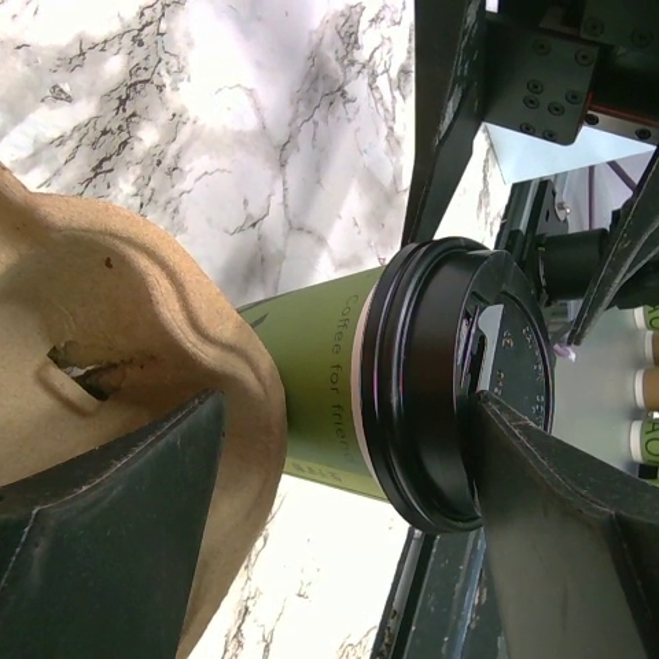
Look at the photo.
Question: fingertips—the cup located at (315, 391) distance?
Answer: It measures 9 millimetres.

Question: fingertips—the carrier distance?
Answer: It measures 75 millimetres.

